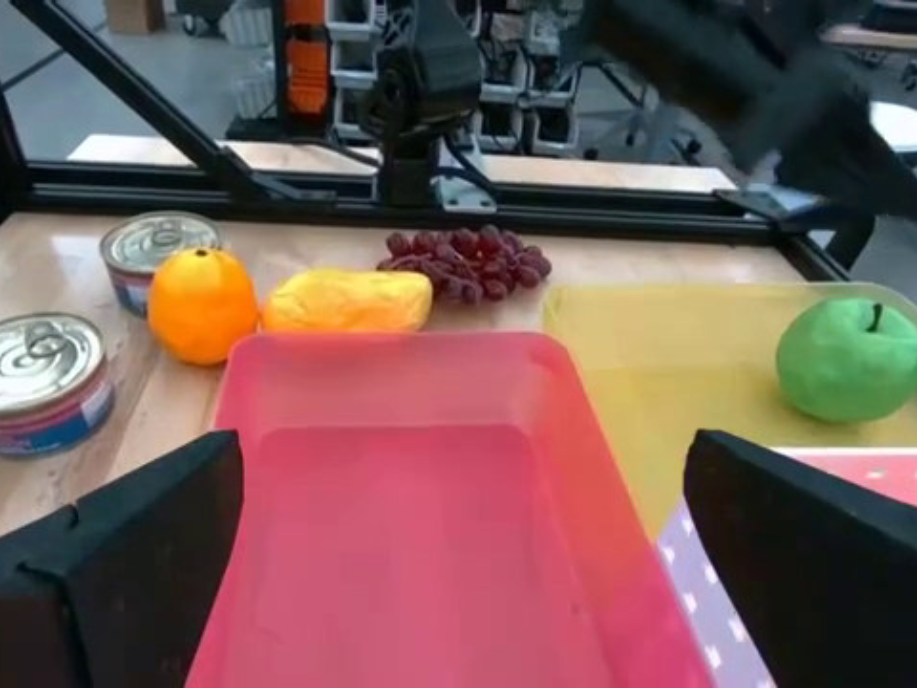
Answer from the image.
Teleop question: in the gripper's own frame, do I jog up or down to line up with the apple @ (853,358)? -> down
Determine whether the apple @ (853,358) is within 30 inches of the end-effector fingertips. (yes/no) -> yes
